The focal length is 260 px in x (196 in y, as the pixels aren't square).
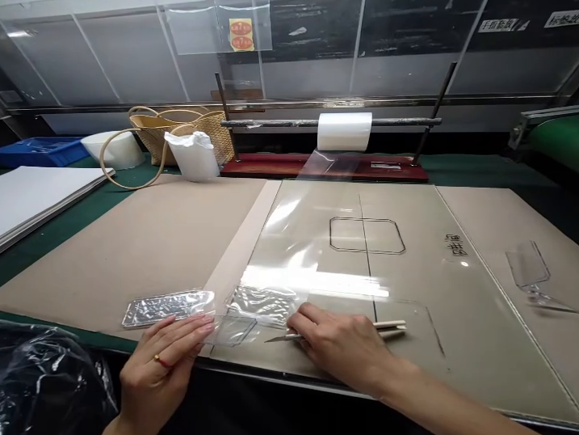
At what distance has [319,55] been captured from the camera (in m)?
0.557

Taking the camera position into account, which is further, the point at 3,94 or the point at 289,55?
the point at 3,94

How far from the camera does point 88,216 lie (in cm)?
52.7

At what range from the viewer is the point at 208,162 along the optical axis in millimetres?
646

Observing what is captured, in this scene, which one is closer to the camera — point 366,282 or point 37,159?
point 366,282

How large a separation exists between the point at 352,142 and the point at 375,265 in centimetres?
35.8

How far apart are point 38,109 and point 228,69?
72.3cm

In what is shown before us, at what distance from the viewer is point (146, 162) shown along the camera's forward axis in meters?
0.760

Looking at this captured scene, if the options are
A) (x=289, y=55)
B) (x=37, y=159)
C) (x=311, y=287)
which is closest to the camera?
(x=311, y=287)

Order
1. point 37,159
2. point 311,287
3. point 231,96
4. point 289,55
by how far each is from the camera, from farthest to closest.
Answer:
point 37,159, point 231,96, point 289,55, point 311,287

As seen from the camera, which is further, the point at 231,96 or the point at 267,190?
the point at 231,96

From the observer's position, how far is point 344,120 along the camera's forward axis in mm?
546

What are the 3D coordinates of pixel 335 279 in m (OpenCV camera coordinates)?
(0.065, 0.117, 0.380)

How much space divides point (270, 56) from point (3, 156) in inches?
36.43

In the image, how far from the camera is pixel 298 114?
66.5 cm

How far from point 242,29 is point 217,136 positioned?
0.998ft

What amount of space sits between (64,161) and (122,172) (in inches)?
9.70

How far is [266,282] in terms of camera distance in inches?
14.66

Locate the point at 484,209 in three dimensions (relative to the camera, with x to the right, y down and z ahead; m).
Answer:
(0.381, -0.023, 0.529)

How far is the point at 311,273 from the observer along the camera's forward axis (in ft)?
1.277

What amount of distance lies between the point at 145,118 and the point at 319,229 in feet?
2.089

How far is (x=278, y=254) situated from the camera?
16.52 inches

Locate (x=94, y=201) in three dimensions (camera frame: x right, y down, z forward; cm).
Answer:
(-46.9, -5.2, 58.4)
